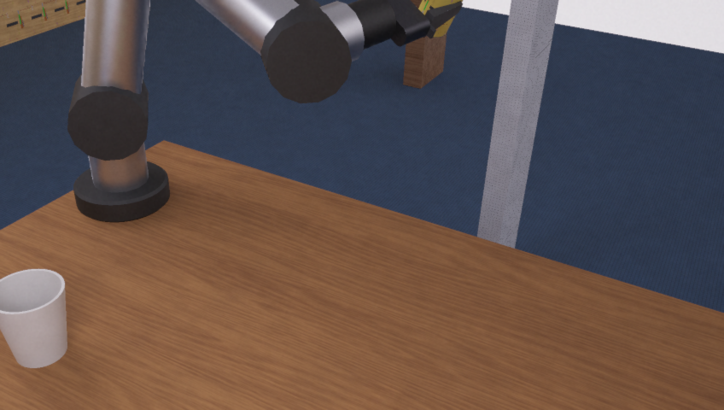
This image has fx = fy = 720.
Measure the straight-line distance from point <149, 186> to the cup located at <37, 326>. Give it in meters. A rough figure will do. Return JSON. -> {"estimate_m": 0.34}
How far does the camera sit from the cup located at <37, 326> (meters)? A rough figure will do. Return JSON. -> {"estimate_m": 0.74}
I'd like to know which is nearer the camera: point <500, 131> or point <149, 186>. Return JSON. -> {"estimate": "point <149, 186>"}
